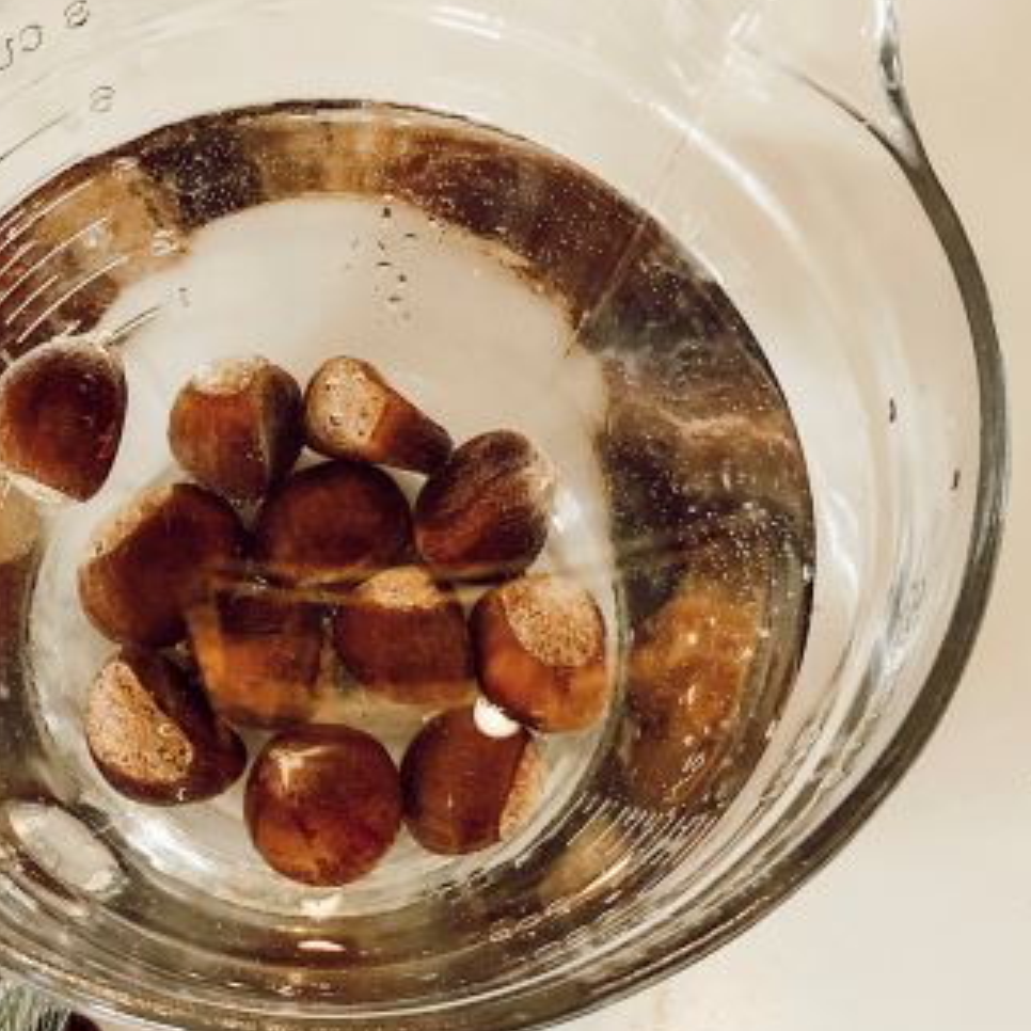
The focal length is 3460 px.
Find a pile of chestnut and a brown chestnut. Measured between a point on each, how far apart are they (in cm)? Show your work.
Pile of chestnut: pixel (312, 603), depth ≈ 62.6 cm
Brown chestnut: pixel (158, 561), depth ≈ 62.0 cm
Gap across the image ≈ 2.9 cm
Depth gap = 62.6 - 62.0 = 0.6 cm
Straight-line distance = √(gap across the image² + depth gap²) = √(2.9² + 0.6²) = 3.0 cm
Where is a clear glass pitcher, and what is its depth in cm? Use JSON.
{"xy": [398, 17], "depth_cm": 62.1}
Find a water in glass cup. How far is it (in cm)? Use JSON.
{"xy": [475, 363], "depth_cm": 64.6}
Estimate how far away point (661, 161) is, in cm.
61.7
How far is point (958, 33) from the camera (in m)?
0.659
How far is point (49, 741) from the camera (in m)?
0.624
